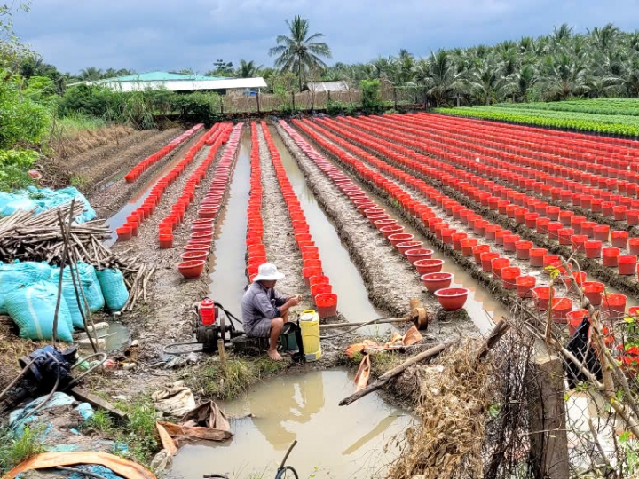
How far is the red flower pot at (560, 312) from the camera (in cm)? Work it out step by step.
Edge pixels: (563, 297), (563, 323)
Actual size: about 28.7 cm
Size in pixels = 323 - 297 = 26 px
Focal length: about 640 px
Distance = focal length * actual size / size in pixels = 640 * 28.7 / 26 = 706.5 cm
